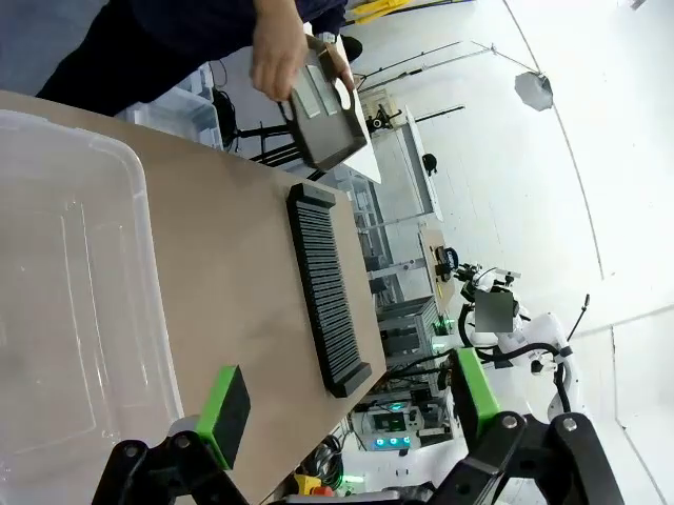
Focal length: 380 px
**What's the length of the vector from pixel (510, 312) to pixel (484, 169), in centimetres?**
~366 cm.

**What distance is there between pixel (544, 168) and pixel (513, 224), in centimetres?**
~76 cm.

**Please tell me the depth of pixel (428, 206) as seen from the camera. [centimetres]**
~400 cm.

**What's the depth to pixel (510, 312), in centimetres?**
~90 cm.

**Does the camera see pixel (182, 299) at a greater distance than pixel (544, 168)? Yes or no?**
No.

